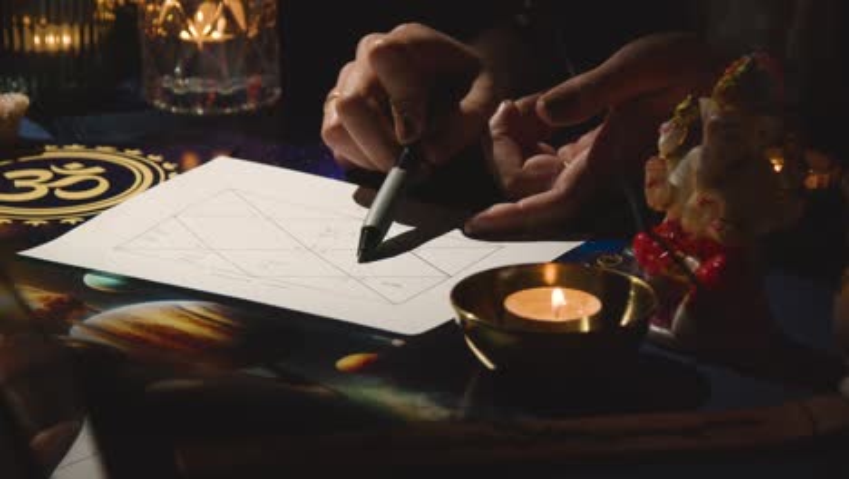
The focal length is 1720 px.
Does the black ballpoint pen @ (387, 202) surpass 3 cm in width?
No.
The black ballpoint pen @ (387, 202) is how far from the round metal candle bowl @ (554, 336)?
22.5 cm.
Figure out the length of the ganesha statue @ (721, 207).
12.2 cm.
